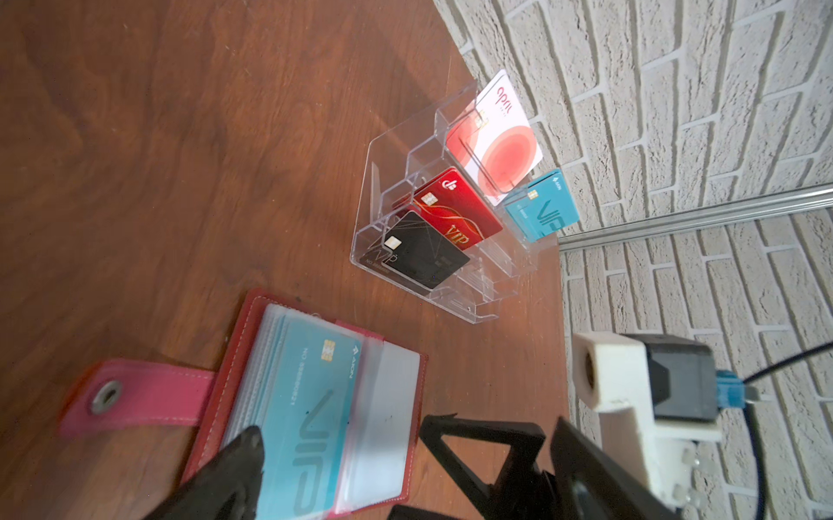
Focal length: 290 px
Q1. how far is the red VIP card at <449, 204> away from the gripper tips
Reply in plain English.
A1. The red VIP card at <449, 204> is located 16.0 cm from the end effector's fingertips.

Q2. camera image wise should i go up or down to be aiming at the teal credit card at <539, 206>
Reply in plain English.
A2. In this camera frame, the fingers aim at the teal credit card at <539, 206> once they move up.

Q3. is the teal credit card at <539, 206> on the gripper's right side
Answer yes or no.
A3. Yes

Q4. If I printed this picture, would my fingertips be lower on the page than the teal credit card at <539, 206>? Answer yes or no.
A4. Yes.

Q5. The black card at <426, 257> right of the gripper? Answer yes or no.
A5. Yes

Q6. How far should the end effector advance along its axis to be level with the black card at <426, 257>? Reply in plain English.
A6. The forward offset of the black card at <426, 257> from the gripper's fingertips along the gripper's axis is 14.9 cm.

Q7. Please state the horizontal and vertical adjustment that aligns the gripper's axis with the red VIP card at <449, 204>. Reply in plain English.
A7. Aligning the claw with the red VIP card at <449, 204> in the gripper's frame takes 3.3 cm right and 3.1 cm up.

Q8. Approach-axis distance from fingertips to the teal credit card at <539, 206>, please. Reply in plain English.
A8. Ignoring sideways offset, the teal credit card at <539, 206> is ahead of the fingertips along the gripper's pointing direction by 22.0 cm.

